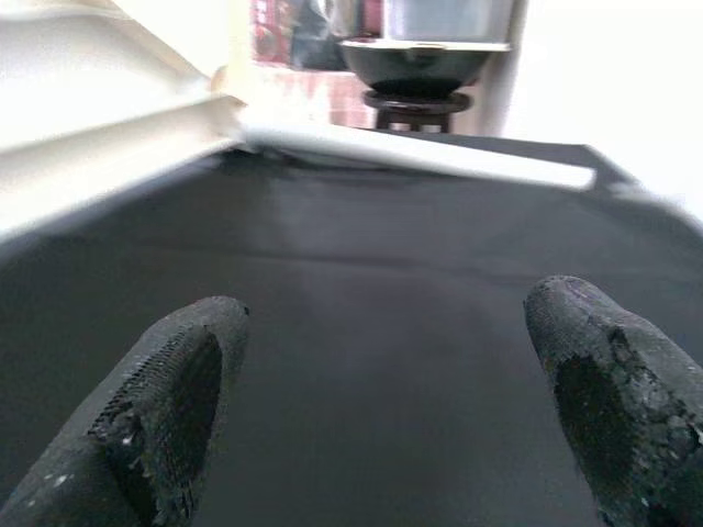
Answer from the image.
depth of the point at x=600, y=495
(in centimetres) Roughly 7.3 cm.
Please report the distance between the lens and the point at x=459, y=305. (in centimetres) About 29.4 cm.
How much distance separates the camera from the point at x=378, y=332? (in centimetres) The point at x=378, y=332 sits about 27.2 cm away.
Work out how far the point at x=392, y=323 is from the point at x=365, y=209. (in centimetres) roughly 17.2 cm
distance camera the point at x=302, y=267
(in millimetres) Somewhere near 332 mm.
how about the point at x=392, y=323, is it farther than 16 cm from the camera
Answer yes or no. Yes
